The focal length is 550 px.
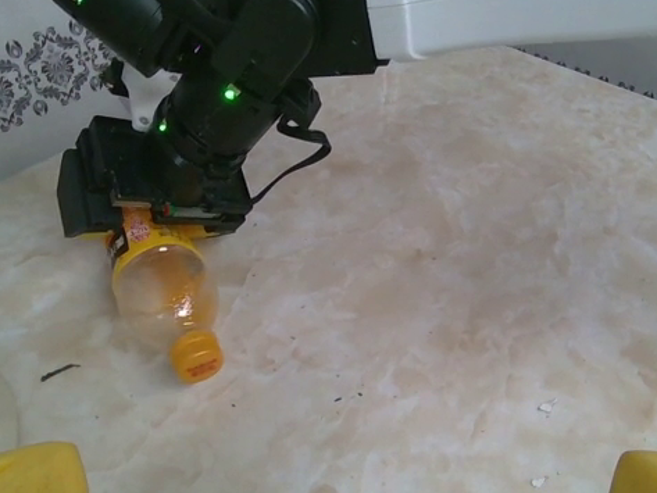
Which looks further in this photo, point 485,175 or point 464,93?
point 464,93

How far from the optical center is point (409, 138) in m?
0.559

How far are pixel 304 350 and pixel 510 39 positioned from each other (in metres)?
0.234

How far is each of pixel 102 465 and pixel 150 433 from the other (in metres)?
0.032

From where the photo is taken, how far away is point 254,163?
53.0 centimetres

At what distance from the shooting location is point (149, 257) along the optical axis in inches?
13.55

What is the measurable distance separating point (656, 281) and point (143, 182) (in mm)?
384

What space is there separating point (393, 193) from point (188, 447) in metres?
0.279

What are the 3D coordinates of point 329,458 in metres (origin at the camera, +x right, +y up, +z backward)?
(0.001, -0.127, -0.319)

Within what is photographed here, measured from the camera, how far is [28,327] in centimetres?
39.2

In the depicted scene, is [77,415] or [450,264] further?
[450,264]

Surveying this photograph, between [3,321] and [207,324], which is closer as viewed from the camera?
[207,324]

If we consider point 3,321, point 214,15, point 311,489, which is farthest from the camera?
point 3,321

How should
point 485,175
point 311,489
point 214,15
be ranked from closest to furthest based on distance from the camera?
point 214,15, point 311,489, point 485,175

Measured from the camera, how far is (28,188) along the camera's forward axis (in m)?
0.503

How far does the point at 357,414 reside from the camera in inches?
13.41

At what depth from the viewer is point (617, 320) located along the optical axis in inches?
15.40

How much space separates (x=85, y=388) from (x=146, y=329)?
57 mm

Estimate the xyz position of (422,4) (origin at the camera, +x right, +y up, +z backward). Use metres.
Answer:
(0.039, 0.099, -0.228)

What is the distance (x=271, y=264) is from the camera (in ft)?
1.424

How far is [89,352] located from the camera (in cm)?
37.6

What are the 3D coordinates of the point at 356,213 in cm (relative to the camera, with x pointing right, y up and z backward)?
(2.4, 2.8, -47.7)

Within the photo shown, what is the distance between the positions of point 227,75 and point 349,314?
0.198 m
